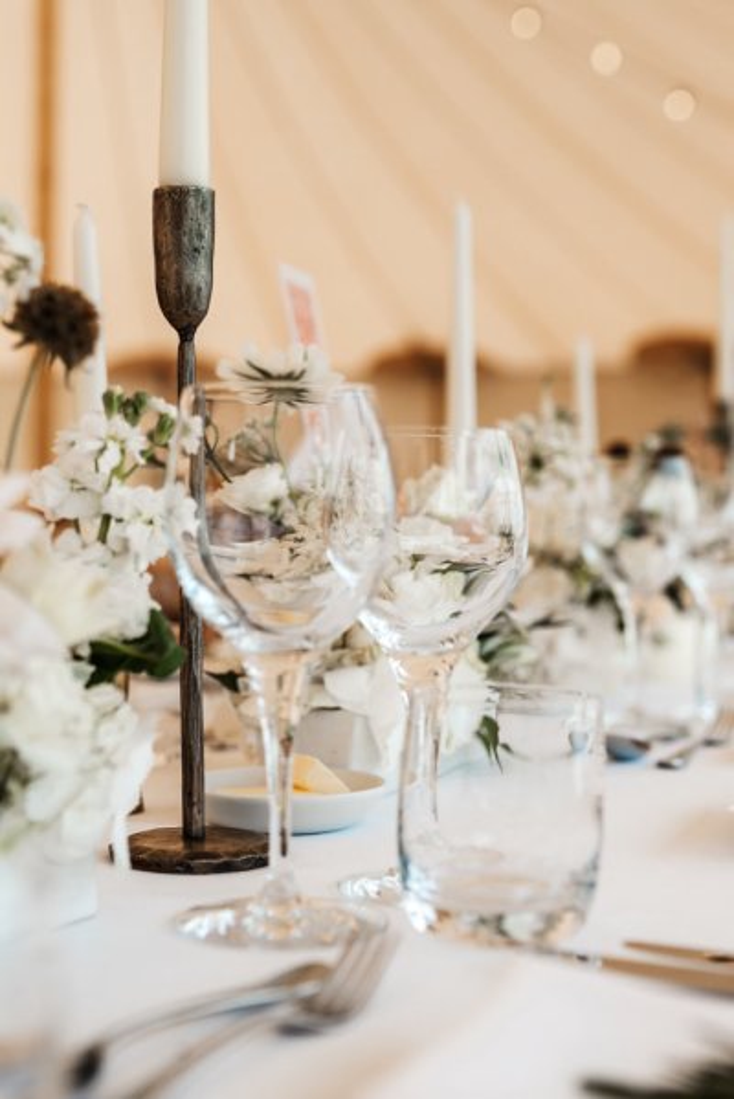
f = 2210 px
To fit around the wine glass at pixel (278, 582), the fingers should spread 7.2 cm.
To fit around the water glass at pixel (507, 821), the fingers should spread 7.6 cm.
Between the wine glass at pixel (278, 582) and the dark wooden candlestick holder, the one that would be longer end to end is the dark wooden candlestick holder.
